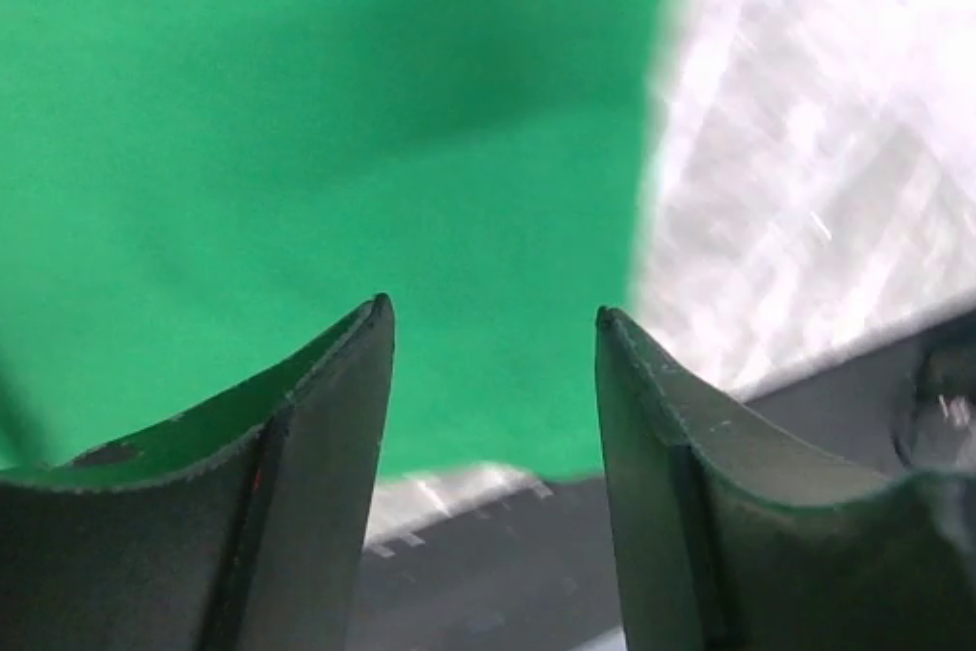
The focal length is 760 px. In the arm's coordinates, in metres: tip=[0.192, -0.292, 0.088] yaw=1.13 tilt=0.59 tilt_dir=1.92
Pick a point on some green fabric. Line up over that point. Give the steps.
Green fabric: at (283, 41)
Where the gripper would land: (389, 182)
Gap right in the image ≈ -0.024 m
Gap up in the image ≈ 0.042 m
Image right, in the arm's axes = (cos(yaw), sin(yaw)) = (cos(1.13), sin(1.13)) = (0.427, 0.904)
Image up, in the arm's axes = (-sin(yaw), cos(yaw)) = (-0.904, 0.427)
Move = gap right × image right + gap up × image up = -0.024 × (0.427, 0.904) + 0.042 × (-0.904, 0.427) = (-0.048, -0.004) m
Goal = tip + move = (0.192, -0.292) + (-0.048, -0.004) = (0.144, -0.296) m
Distance to move = √((-0.048)² + (-0.004)²) = 0.048 m
Lined up before moving (within 0.02 m)? 0.048 ≥ 0.02, so no
